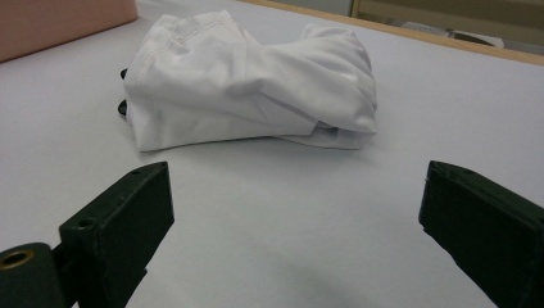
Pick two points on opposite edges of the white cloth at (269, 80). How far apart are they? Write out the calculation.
True size ~ 17.3 cm
Opposite edges: (125, 82), (372, 79)
Apparent size = sqrt((372 - 125)**2 + (82 - 79)**2) = 247 px
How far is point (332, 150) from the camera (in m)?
0.209
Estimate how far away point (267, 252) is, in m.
0.151
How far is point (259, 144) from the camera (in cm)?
21.5
